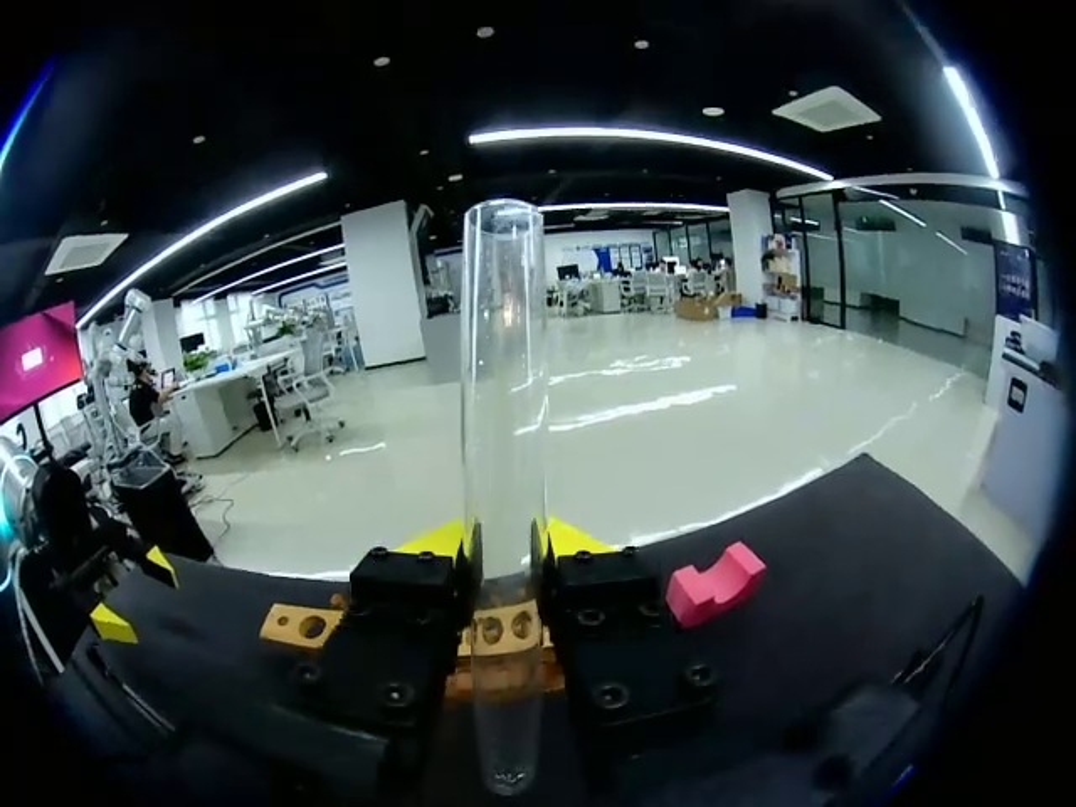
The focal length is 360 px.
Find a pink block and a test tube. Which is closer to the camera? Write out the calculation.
Pink block: at (700, 596), depth: about 21.7 cm
Test tube: at (501, 337), depth: about 8.8 cm
Depths: 8.8 < 21.7
Closer to the camera: test tube
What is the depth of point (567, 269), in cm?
619.5
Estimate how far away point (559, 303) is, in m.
6.582
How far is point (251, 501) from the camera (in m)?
1.794
